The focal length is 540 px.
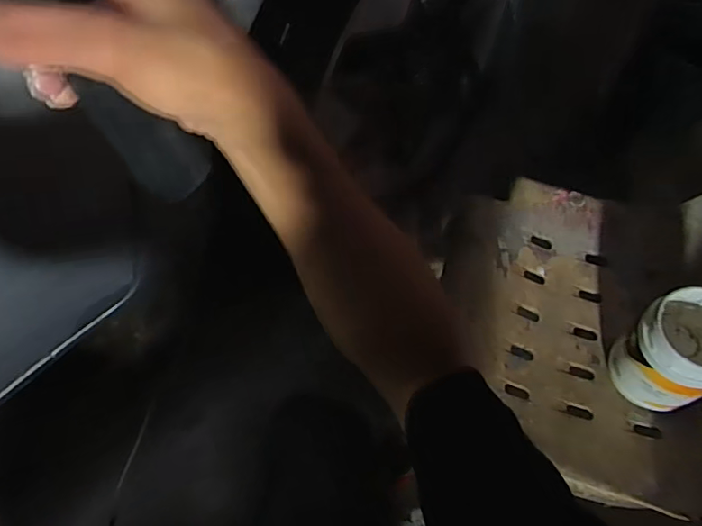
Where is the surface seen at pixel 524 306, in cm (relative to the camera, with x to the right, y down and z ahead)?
(21.6, 5.5, 67.7)

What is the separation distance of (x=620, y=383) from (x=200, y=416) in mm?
677

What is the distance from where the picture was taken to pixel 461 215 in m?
0.702

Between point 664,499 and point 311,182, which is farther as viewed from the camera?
point 664,499

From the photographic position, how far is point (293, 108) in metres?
0.260

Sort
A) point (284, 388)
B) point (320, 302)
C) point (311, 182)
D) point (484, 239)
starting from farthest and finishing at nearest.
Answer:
point (284, 388) → point (484, 239) → point (320, 302) → point (311, 182)

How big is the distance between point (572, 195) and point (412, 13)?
0.341 m

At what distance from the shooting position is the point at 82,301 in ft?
2.136

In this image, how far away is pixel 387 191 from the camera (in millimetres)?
1027

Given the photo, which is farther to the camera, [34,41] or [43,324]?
[43,324]

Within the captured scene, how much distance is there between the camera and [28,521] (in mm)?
901

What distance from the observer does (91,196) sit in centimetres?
50.7

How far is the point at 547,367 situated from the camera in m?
0.650

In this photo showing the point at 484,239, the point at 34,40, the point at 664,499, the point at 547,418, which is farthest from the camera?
the point at 484,239

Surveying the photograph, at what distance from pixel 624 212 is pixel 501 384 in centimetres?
33.0

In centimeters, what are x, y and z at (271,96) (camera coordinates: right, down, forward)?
(-3.6, -7.6, 24.7)

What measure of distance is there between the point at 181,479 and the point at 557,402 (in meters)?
0.644

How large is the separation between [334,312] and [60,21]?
0.718 feet

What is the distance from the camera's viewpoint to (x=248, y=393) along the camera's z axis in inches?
37.71

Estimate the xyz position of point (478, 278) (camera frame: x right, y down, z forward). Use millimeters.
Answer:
(162, 20, 684)

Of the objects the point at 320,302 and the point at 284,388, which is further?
the point at 284,388

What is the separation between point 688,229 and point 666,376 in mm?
264

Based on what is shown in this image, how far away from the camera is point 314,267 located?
33.0 centimetres
